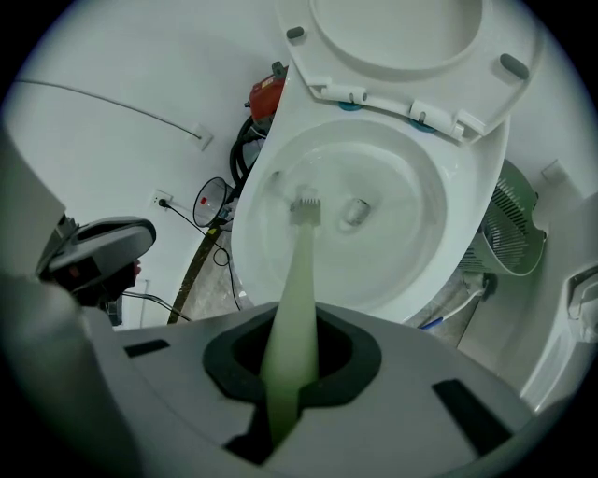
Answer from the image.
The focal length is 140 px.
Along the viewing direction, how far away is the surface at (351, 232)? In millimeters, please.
It's about 377 mm away.
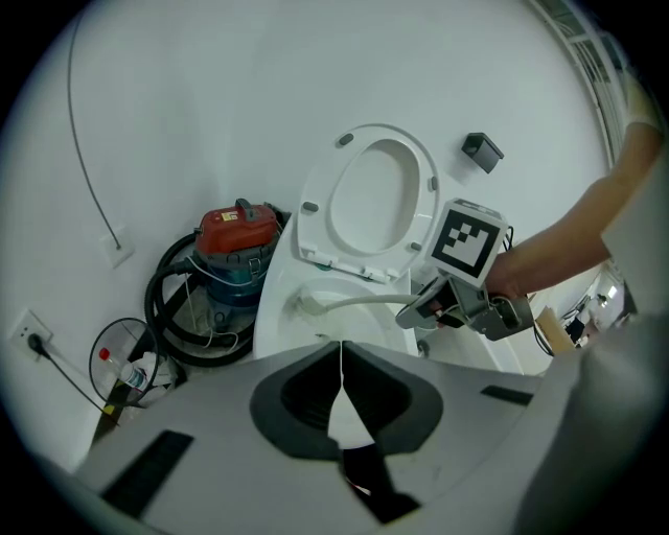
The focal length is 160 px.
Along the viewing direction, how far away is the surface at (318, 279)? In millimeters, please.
It's about 433 mm away.
